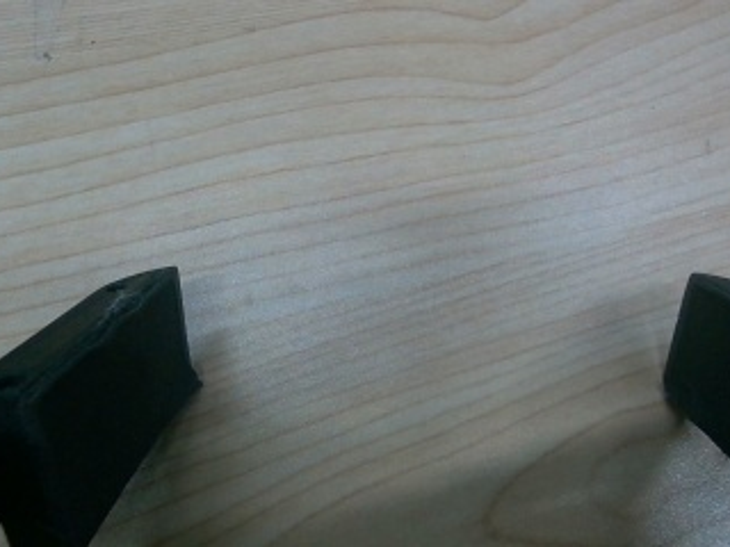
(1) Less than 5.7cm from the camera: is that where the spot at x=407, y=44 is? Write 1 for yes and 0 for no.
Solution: 0
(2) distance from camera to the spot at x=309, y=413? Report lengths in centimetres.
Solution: It's roughly 9.4cm from the lens.
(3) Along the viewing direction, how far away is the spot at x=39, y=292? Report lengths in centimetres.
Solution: The spot at x=39, y=292 sits about 10.6cm away.
